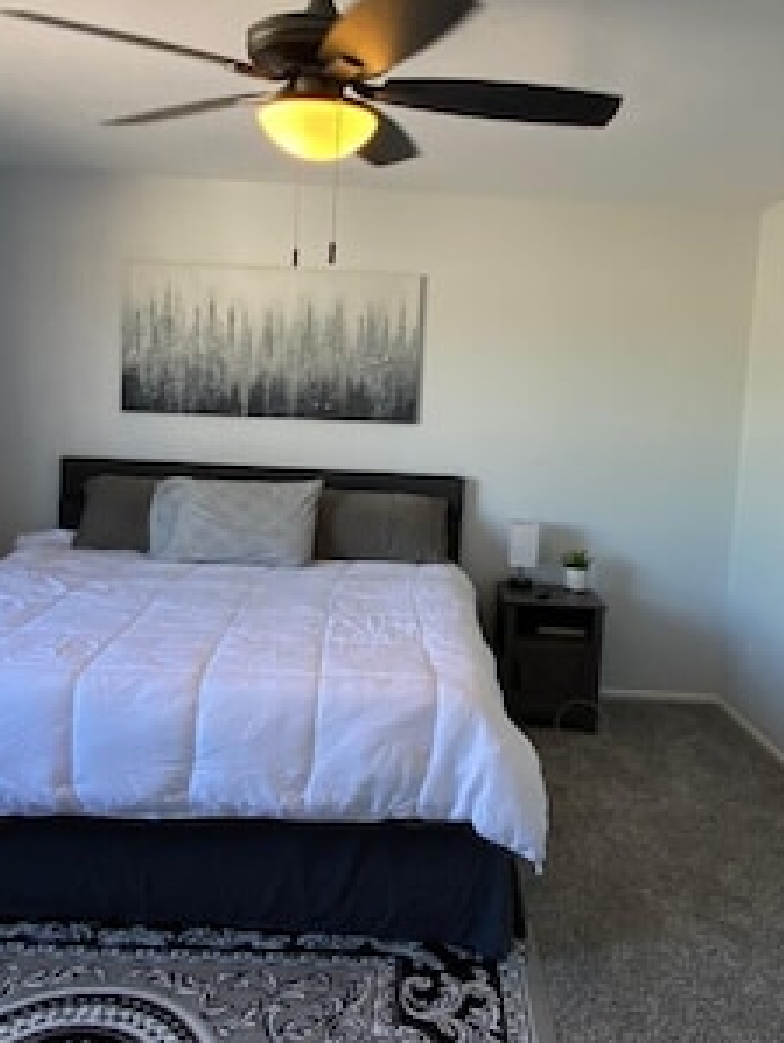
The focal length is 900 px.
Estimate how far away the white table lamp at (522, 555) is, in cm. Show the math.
Opposite edges: (524, 520), (524, 583)
True size ≈ 29.4 cm
Size in pixels = 583 - 520 = 63 px
Depth = focal length * true size / size in pixels = 900 * 29.4 / 63 = 420.0 cm
